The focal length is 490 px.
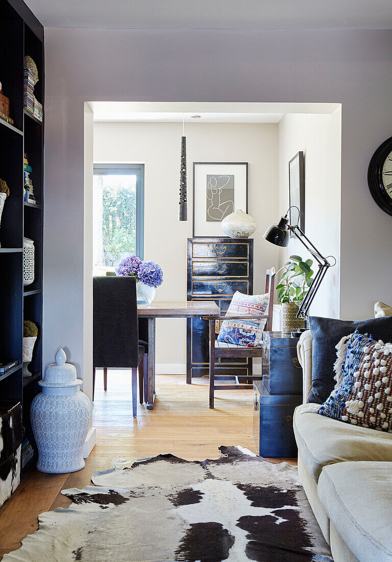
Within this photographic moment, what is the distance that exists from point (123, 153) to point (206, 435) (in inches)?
123

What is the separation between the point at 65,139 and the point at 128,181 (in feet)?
7.91

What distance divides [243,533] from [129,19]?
8.51ft

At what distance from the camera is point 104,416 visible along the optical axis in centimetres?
357

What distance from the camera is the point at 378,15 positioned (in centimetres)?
261

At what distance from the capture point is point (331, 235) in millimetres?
3018

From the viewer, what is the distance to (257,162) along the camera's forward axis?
5.07 meters

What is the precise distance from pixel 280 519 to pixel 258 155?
383cm

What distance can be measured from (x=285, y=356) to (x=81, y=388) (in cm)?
120

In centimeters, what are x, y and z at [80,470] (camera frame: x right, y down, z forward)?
(-62, 102, 263)

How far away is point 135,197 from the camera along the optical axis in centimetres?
522

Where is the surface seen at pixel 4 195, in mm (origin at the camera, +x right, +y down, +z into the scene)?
(-910, -407, 2316)

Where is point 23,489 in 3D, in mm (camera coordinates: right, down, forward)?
(-854, 1033, 2410)

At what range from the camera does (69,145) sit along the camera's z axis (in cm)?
280

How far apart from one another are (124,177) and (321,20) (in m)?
2.93

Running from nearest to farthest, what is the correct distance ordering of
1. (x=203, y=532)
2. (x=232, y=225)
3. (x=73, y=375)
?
1. (x=203, y=532)
2. (x=73, y=375)
3. (x=232, y=225)

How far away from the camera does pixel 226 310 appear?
4.73 meters

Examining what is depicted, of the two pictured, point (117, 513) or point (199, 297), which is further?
point (199, 297)

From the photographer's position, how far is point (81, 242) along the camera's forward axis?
9.18 feet

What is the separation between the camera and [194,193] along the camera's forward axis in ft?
16.5

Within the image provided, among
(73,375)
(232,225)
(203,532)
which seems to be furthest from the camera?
(232,225)

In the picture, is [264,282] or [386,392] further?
[264,282]

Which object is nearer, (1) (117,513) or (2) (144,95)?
(1) (117,513)
